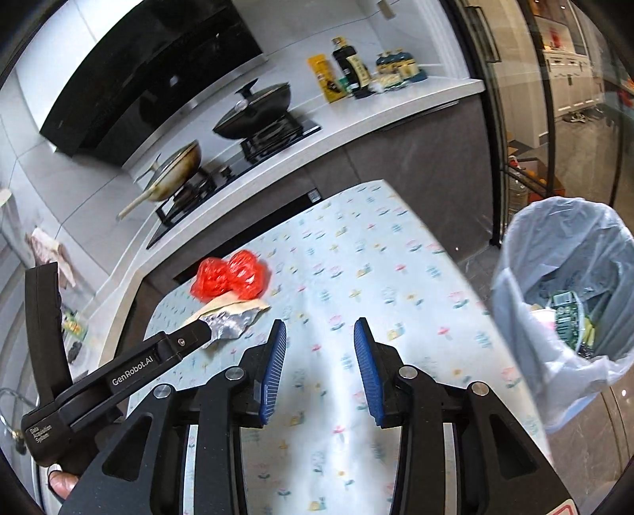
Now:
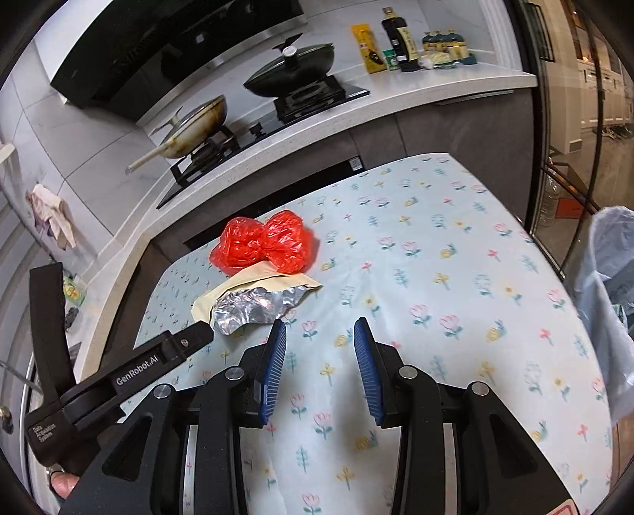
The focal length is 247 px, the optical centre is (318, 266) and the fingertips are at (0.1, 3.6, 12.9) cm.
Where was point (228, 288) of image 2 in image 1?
[202, 313]
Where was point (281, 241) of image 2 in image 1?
[239, 275]
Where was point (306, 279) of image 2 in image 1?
[259, 303]
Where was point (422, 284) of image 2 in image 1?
[341, 300]
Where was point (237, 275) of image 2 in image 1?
[210, 303]
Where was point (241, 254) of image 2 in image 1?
[212, 287]
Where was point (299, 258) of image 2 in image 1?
[253, 288]
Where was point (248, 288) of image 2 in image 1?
[217, 312]
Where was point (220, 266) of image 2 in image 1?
[199, 297]
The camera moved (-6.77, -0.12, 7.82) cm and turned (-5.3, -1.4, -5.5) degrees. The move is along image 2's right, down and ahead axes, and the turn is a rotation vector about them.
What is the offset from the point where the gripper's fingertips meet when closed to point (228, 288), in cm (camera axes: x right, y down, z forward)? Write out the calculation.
Same point in image 1: (202, 313)
Lens distortion: too large to triangulate
Depth ≈ 26.0 cm
Right of the camera ≈ -10.1 cm
Down from the camera ≈ 2.5 cm
Offset = (right, down, depth) - fingertips = (-10.1, 2.5, 26.0) - (0.1, 3.6, 12.9) = (-10.2, -1.1, 13.1) cm
Between the fingers? no
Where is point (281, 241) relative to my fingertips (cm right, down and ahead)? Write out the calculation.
Same point in image 1: (239, 275)
Lens distortion: too large to triangulate
Depth ≈ 29.2 cm
Right of the camera = (x - centre x) * depth / focal length = (281 - 318) * 29.2 / 247 = -4.4 cm
Down from the camera = (y - centre y) * depth / focal length = (241 - 266) * 29.2 / 247 = -3.0 cm
Offset = (right, down, depth) - fingertips = (-4.4, -3.0, 29.2) - (0.1, 3.6, 12.9) = (-4.5, -6.6, 16.3) cm
Between the fingers? no
